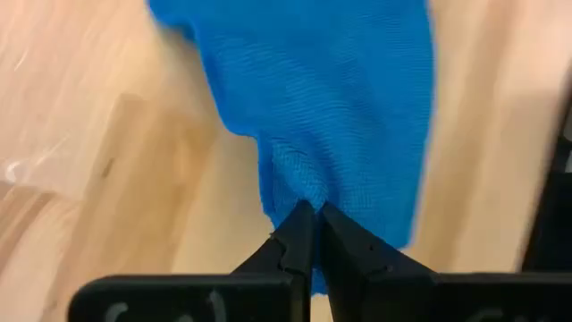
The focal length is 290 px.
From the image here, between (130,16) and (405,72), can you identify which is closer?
(130,16)

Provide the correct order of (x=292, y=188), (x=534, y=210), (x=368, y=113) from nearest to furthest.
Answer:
(x=292, y=188) → (x=368, y=113) → (x=534, y=210)

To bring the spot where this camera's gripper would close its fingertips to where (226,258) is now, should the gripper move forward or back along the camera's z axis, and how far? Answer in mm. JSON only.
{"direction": "forward", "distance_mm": 33}

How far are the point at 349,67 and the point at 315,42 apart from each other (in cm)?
2.0

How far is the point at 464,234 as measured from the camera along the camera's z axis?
19.5 centimetres

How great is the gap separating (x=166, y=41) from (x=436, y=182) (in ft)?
0.564

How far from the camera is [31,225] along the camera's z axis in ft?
0.380

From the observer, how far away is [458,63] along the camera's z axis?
0.602 feet

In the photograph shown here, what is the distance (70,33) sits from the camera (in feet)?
0.381

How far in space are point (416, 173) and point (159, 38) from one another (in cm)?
13.5

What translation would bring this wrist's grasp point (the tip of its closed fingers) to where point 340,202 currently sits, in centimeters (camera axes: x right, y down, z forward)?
(1.1, -0.3, 0.7)

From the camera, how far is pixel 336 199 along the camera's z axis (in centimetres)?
11.6

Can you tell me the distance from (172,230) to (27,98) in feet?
0.256

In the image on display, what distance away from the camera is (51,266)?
0.119 meters

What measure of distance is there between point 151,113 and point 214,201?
49 mm

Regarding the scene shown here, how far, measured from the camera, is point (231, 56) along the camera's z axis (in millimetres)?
122

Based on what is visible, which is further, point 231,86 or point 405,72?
point 405,72

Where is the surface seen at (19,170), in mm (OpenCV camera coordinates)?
(-107, 3, 113)

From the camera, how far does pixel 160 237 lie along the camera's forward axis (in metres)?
0.132

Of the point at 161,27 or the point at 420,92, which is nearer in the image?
the point at 161,27

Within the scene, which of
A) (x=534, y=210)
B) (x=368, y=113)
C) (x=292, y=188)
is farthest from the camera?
(x=534, y=210)

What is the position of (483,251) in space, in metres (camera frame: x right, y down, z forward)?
(0.137, 0.062, 0.202)

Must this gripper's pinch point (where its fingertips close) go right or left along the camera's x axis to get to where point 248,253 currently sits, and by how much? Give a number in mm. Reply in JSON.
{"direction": "left", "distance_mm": 30}

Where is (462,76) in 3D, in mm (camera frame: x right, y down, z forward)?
(113, -56, 186)

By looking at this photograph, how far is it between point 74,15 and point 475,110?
22.5 cm

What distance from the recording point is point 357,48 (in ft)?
0.462

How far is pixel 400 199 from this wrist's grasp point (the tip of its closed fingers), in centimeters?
5.0
